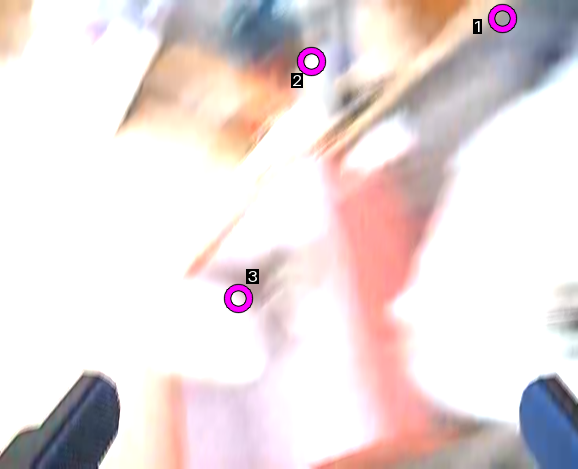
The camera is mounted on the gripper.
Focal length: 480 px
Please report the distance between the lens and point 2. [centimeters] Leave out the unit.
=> 92.5
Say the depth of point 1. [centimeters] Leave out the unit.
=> 39.9
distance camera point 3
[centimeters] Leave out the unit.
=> 62.5
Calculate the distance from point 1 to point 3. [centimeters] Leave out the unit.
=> 46.0
